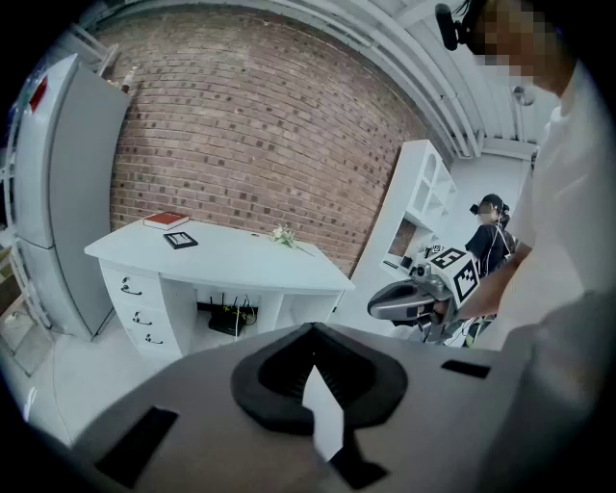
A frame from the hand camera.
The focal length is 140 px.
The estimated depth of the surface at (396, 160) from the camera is 1151 mm.
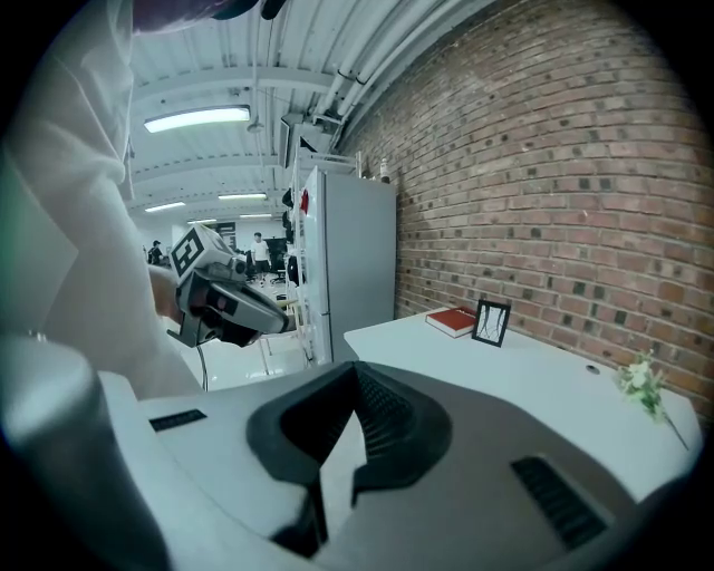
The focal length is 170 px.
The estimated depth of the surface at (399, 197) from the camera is 1139 mm.
